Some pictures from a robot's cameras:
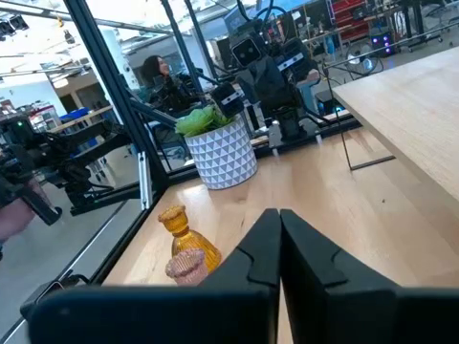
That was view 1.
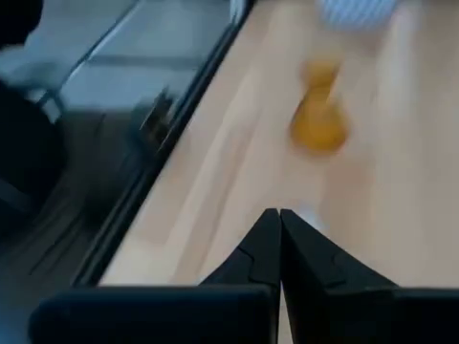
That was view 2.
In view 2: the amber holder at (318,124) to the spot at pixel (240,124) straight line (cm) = 11
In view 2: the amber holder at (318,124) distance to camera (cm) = 33
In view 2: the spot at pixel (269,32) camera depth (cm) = 52
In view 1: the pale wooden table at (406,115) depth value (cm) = 26
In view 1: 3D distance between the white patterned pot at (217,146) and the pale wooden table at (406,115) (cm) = 41
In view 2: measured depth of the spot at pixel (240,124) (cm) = 40
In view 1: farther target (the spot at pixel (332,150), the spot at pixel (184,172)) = spot at pixel (184,172)
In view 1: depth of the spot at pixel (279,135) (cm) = 77
